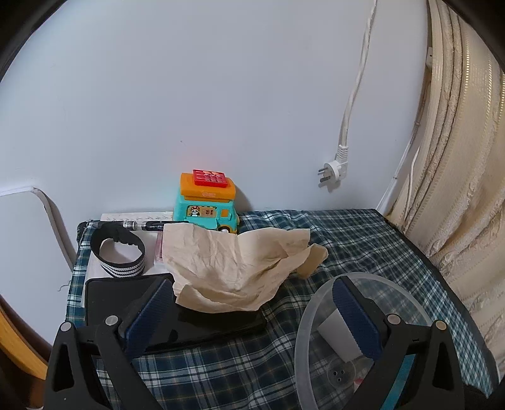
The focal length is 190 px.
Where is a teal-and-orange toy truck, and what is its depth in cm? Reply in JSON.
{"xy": [205, 198], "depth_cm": 21.6}
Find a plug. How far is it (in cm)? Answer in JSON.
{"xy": [334, 171], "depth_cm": 30.1}
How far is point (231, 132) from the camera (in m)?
0.227
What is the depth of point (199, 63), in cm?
15.8
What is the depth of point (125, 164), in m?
0.197
